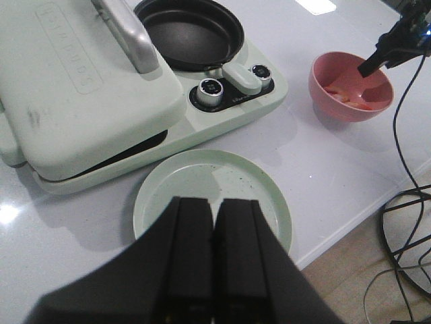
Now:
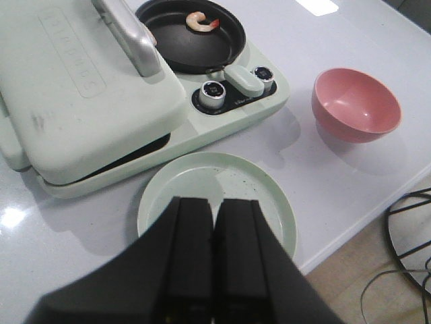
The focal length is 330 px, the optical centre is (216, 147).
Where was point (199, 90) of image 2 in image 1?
[197, 87]
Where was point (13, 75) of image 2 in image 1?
[9, 70]
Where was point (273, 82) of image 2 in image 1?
[270, 80]
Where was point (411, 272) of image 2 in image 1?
[405, 269]
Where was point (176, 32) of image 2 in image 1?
[175, 30]
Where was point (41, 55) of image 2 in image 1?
[37, 49]
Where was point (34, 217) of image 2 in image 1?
[29, 213]
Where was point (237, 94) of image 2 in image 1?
[235, 92]
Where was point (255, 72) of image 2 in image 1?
[253, 70]
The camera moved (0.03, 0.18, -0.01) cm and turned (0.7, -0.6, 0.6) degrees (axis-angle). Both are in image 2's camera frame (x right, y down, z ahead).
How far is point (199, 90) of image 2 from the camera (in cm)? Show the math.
In image 1: (197, 87)
Lens distortion: small
With the camera's turn undone = (197, 87) rotated by (-0.7, 0.6, -0.6) degrees = (200, 91)
Disparity in x = 200 − 199 = 1 px, too small to triangulate
Depth by eye ≈ 43.5 cm
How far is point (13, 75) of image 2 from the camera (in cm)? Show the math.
In image 1: (9, 70)
Lens distortion: small
With the camera's turn undone = (9, 70) rotated by (-0.7, 0.6, -0.6) degrees = (14, 77)
Disparity in y = 77 − 75 = 2 px, too small to triangulate
Depth by eye ≈ 34.7 cm
